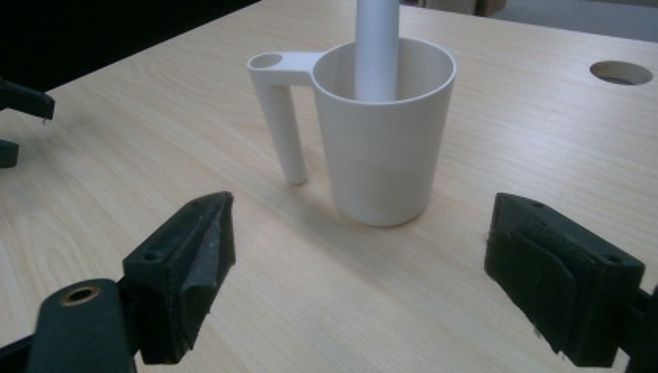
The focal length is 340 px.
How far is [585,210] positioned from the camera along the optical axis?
0.721 ft

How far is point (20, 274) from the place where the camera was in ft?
0.76

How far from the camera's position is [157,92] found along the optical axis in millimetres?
396

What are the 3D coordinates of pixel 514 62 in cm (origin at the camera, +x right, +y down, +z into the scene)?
(20.0, -13.2, 36.0)

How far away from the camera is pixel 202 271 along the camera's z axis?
0.08 m

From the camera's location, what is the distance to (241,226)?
0.24 meters

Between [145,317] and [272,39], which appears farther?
[272,39]

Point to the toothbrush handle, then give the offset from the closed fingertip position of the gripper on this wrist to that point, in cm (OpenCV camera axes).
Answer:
[377, 47], offset (1.8, -8.3, 7.3)

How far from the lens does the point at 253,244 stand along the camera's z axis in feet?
0.75

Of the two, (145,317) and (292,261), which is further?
(292,261)

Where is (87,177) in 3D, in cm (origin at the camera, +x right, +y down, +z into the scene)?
(-21.4, -0.7, 29.8)

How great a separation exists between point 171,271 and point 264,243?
0.17 meters

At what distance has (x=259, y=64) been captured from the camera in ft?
0.67

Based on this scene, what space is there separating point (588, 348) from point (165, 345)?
85mm

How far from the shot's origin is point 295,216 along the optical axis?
24.1 cm

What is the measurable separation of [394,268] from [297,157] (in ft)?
0.33

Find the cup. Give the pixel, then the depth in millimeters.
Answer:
(388,146), 177 millimeters

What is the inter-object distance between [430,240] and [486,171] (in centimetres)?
7.9

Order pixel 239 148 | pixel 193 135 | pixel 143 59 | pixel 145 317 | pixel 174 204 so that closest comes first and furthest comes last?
pixel 145 317
pixel 174 204
pixel 239 148
pixel 193 135
pixel 143 59
